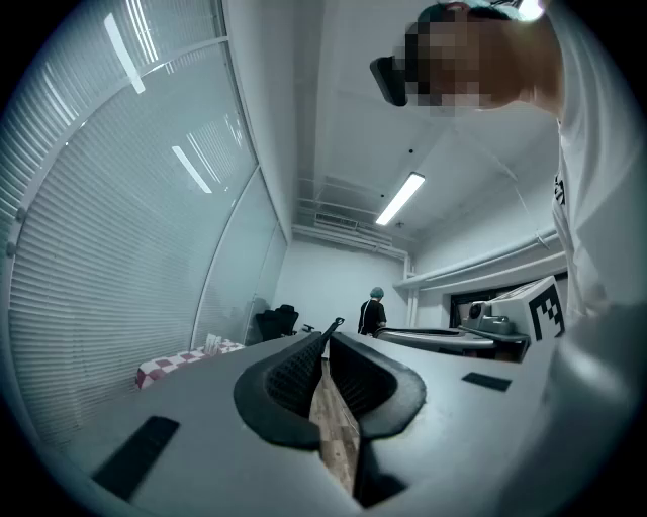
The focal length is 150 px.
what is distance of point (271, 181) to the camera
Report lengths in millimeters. 1648 mm
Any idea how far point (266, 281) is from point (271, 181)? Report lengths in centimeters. 150.8 cm
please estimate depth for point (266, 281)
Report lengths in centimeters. 234.5 cm
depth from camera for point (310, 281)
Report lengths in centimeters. 329.0 cm
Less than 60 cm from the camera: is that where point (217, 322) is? no
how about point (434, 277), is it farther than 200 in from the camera no
